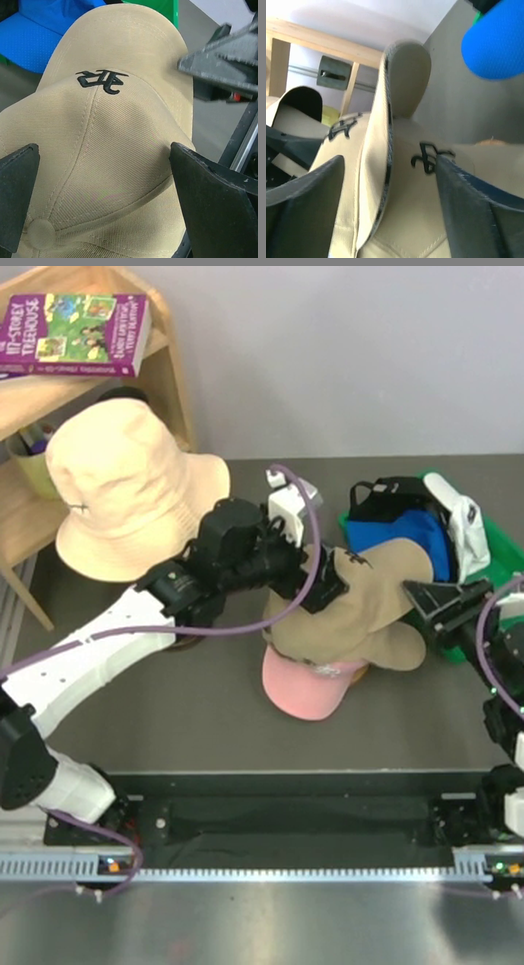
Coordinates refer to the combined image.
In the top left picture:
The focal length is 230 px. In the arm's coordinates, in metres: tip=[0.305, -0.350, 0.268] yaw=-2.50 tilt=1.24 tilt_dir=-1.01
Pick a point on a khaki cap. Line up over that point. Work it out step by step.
Khaki cap: at (104, 137)
Where the gripper would land: (102, 149)
Gap right in the picture ≈ 0.001 m
Gap up in the picture ≈ 0.008 m
Picture right, in the arm's axes = (cos(yaw), sin(yaw)) = (cos(-2.50), sin(-2.50)) = (-0.801, -0.598)
Picture up, in the arm's axes = (-sin(yaw), cos(yaw)) = (0.598, -0.801)
Move = gap right * picture right + gap up * picture up = 0.001 * (-0.801, -0.598) + 0.008 * (0.598, -0.801) = (0.004, -0.007) m
Goal = tip + move = (0.305, -0.350) + (0.004, -0.007) = (0.309, -0.357) m
Length of the move = sqrt(0.004^2 + (-0.007)^2) = 0.008 m
Already lined up (within 0.02 m)? 0.008 < 0.02, so yes
